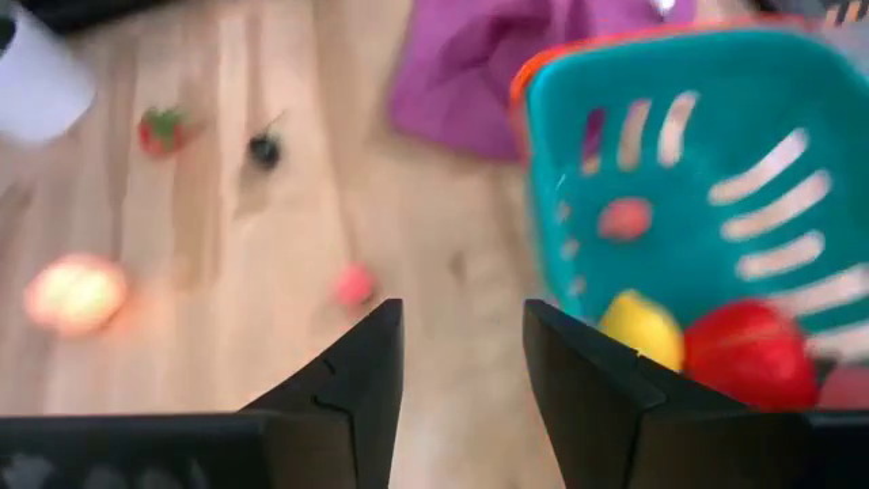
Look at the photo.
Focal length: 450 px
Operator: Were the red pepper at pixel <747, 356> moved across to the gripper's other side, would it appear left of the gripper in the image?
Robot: Yes
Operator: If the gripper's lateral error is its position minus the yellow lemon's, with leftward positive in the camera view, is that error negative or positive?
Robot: Positive
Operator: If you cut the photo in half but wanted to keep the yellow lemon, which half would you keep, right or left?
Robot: Right
